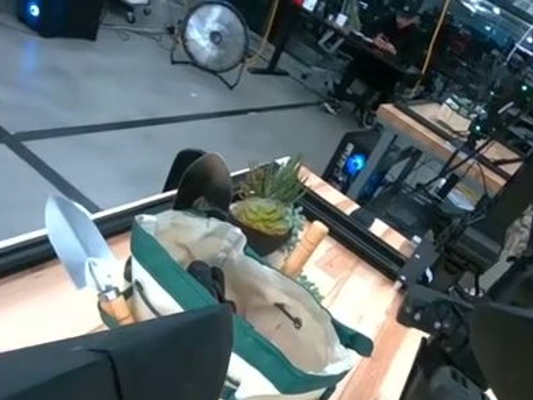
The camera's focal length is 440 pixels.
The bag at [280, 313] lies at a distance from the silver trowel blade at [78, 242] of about 0.166 meters.
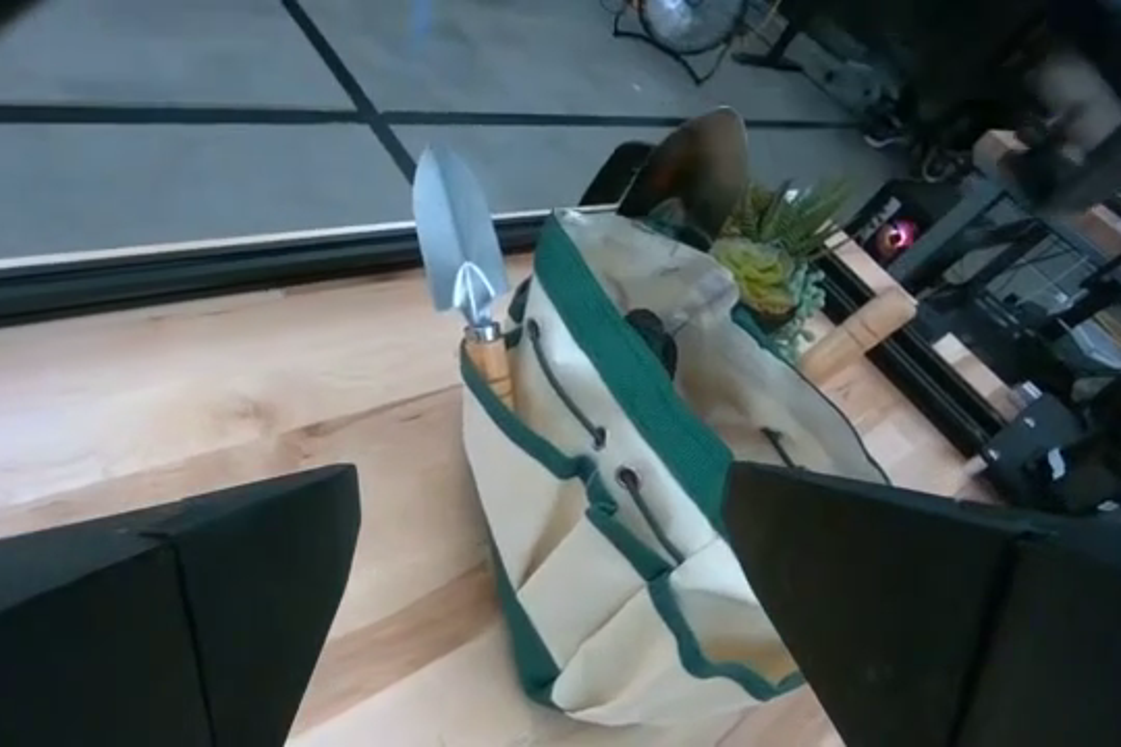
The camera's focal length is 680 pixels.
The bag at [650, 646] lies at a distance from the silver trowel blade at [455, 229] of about 0.178 meters.
